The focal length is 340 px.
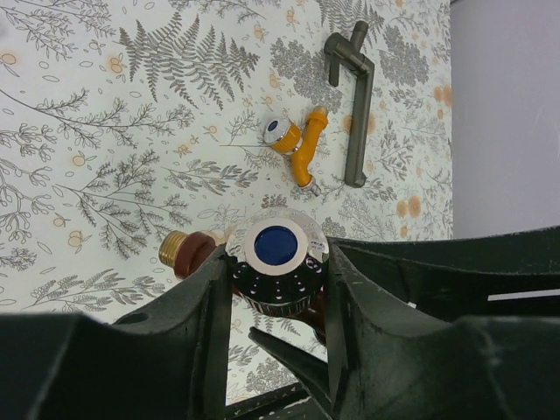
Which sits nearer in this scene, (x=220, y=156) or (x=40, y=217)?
(x=40, y=217)

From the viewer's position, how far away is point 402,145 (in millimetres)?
588

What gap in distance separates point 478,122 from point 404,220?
307mm

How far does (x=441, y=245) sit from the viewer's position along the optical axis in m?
0.155

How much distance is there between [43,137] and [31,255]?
0.316ft

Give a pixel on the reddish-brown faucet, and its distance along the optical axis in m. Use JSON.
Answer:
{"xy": [278, 254], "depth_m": 0.121}

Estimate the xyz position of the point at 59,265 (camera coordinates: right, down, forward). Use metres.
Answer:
(-0.188, 0.045, 0.283)

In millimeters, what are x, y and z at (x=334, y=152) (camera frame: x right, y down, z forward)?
(70, -82, 485)

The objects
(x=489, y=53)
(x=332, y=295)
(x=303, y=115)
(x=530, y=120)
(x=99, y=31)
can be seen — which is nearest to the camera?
(x=332, y=295)

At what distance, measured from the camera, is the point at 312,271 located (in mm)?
121

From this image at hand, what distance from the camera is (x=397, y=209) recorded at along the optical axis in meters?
0.575

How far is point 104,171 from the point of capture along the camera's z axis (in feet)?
1.003

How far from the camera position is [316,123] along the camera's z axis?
1.433 feet

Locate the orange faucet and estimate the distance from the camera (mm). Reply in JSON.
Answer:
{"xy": [298, 150], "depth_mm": 411}

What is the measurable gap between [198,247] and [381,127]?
45.6cm

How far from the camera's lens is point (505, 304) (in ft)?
0.517

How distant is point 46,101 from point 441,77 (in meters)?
0.673

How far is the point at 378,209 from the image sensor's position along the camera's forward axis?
543 millimetres

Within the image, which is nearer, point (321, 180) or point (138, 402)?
point (138, 402)
